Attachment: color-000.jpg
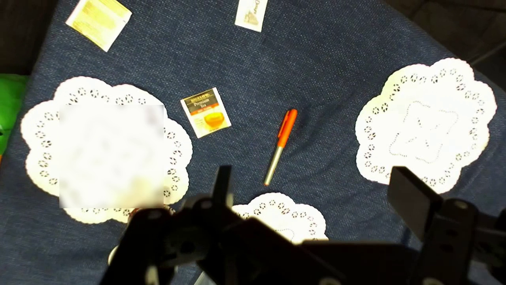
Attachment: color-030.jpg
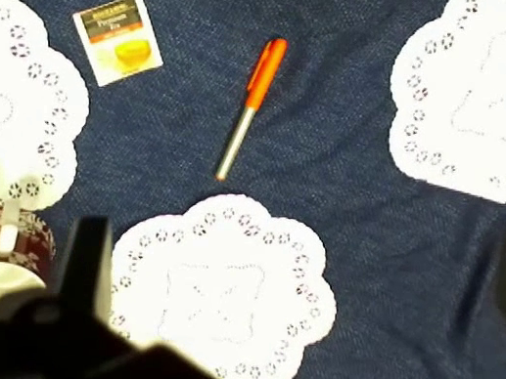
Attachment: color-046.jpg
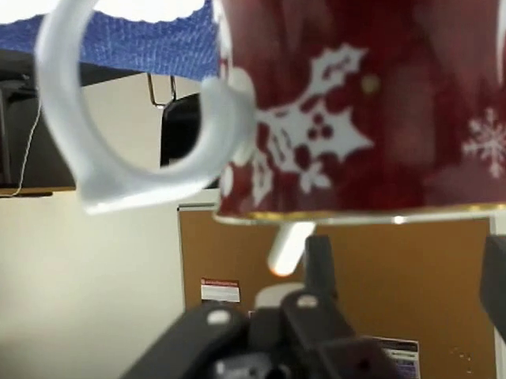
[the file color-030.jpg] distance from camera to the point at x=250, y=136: 65.0 centimetres
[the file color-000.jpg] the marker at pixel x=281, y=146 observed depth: 47.1 centimetres
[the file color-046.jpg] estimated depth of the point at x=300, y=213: 10.7 centimetres
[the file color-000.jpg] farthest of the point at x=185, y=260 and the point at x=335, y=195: The point at x=335, y=195
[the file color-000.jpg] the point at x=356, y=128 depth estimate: 49.1 centimetres
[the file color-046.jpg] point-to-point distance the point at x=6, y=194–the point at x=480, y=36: 380.3 centimetres
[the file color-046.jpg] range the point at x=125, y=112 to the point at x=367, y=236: 177.8 centimetres
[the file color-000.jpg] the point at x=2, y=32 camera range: 102.8 centimetres
